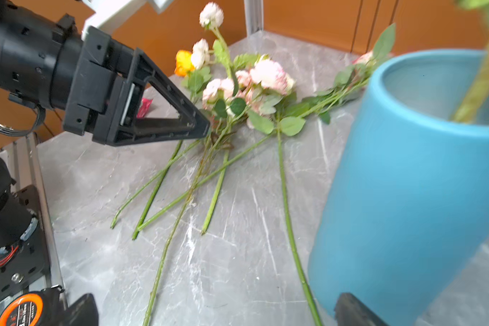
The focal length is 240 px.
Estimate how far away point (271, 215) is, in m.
0.329
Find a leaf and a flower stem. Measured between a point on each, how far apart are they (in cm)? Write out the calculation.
Leaf: pixel (261, 123), depth ≈ 40.3 cm
Flower stem: pixel (285, 196), depth ≈ 33.9 cm
Gap in the image plane ≈ 10.9 cm
Depth gap = 40.3 - 33.9 = 6.4 cm
Total distance = sqrt(gap in the image plane^2 + depth gap^2) = sqrt(10.9^2 + 6.4^2) = 12.6 cm
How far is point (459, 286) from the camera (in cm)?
23.9
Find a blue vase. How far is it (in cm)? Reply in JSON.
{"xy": [430, 178], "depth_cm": 10.5}
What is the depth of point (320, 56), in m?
0.597
